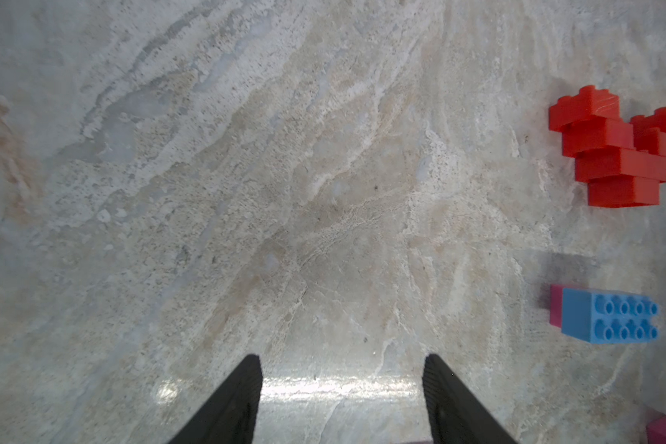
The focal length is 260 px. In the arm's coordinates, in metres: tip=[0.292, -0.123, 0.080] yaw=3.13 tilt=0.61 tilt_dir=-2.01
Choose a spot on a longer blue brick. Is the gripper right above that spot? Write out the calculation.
Longer blue brick: at (610, 318)
Going straight down, the gripper lands at: (313, 313)
Error right in the picture ~ 0.200 m
Error up in the picture ~ -0.008 m
Picture right, in the arm's axes = (cos(yaw), sin(yaw)) = (cos(3.13), sin(3.13)) = (-1.000, 0.012)
Picture up, in the arm's axes = (-sin(yaw), cos(yaw)) = (-0.012, -1.000)
Move = error right * picture right + error up * picture up = 0.200 * (-1.000, 0.012) + (-0.008) * (-0.012, -1.000) = (-0.200, 0.010) m
New position = tip + move = (0.292, -0.123) + (-0.200, 0.010) = (0.092, -0.113) m
Distance to move = sqrt((-0.200)**2 + 0.010**2) = 0.200 m
Lined up (within 0.02 m)? 0.200 >= 0.02, so no
